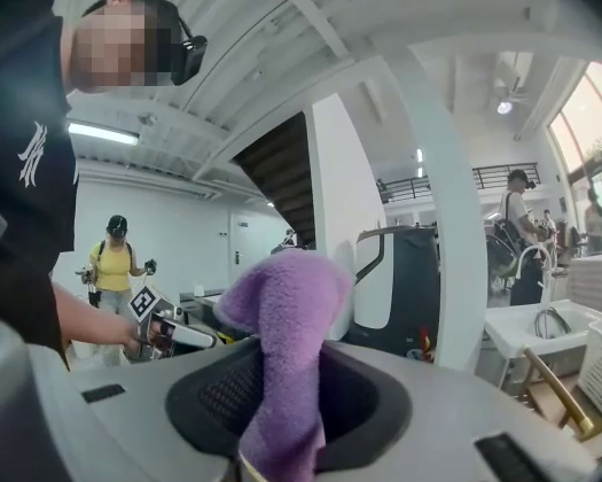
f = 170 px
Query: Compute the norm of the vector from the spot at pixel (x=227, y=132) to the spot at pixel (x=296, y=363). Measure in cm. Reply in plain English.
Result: As the crow flies, the spot at pixel (x=227, y=132) to the spot at pixel (x=296, y=363) is 234.7 cm.
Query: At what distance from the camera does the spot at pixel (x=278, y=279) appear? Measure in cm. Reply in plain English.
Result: The distance from the camera to the spot at pixel (x=278, y=279) is 9.4 cm.
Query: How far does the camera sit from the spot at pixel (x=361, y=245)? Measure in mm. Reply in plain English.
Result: Along the camera's viewing axis, the spot at pixel (x=361, y=245) is 638 mm out.
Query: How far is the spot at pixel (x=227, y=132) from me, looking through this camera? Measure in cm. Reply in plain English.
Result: The spot at pixel (x=227, y=132) appears at a camera distance of 179.1 cm.
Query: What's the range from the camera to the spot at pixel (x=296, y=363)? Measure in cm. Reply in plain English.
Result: Looking through the camera, the spot at pixel (x=296, y=363) is about 8.1 cm away.
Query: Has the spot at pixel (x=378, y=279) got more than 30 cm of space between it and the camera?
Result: Yep
